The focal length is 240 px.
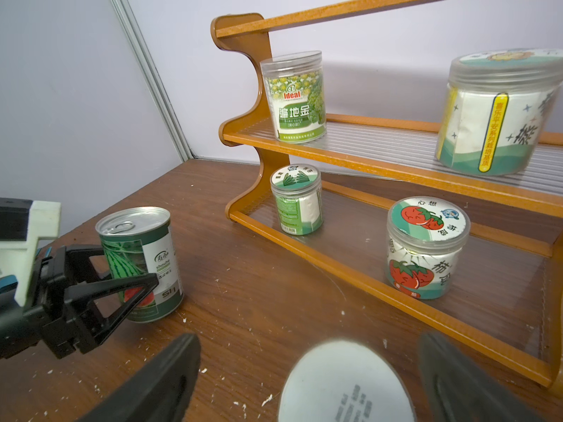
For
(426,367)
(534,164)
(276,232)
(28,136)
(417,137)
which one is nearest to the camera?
(426,367)

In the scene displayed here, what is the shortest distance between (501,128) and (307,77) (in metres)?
0.213

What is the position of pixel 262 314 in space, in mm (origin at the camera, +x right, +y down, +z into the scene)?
(-25, 134, 329)

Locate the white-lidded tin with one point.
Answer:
[342,384]

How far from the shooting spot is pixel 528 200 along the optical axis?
0.170m

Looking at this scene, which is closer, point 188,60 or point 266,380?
point 266,380

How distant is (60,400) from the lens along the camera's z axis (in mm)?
292

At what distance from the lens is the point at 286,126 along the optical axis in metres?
0.333

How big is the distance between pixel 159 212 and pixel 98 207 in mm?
459

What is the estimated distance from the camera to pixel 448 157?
22.8 centimetres

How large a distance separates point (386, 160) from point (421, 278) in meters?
0.132

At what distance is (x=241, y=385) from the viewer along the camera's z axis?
0.867 ft

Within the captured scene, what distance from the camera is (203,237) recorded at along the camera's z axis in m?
0.481

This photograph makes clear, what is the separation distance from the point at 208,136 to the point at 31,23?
1.313 ft

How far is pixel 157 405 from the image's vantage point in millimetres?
71

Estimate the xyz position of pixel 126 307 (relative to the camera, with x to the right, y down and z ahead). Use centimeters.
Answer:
(-18.1, 10.6, 29.0)

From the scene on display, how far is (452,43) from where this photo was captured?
0.364m
